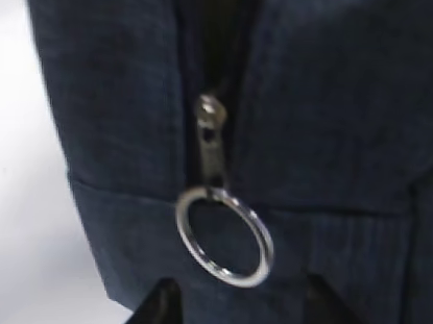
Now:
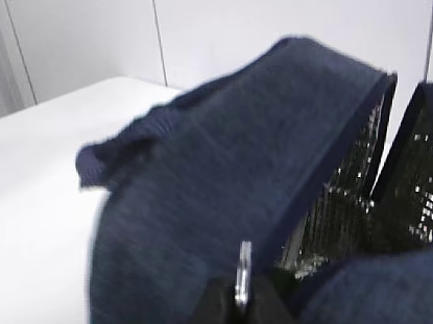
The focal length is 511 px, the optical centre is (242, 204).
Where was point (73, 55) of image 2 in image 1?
out of view
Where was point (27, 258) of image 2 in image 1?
[14, 69]
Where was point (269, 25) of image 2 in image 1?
out of view
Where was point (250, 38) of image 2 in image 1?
out of view
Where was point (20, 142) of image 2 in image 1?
out of view
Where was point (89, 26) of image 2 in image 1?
out of view
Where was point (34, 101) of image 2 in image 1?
out of view
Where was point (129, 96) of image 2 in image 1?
out of view
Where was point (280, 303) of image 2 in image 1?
on the gripper
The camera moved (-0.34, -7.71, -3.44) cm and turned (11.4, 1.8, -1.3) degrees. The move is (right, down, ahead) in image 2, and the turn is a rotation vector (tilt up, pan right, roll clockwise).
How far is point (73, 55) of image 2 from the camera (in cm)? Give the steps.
Match in image 1: out of view, so can't triangulate
Depth by eye ≈ 91.5 cm
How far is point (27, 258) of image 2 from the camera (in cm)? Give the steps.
Match in image 1: (14, 69)
Lens distortion: small
Corrected for the turn = (14, 69) rotated by (-11.4, -1.8, 1.3) degrees = (4, 167)
Shift in y = 167 - 258 = -91 px
Pixels from centre = 167 - 204 = -37 px
Depth = (focal length * move down - pixels from centre * move ahead) / shift = (511 * (-7.71) - (-37) * (-3.44)) / (-91) = (-3939.81 - 127.28) / (-91) = -4067.09 / (-91) = 44.7 cm
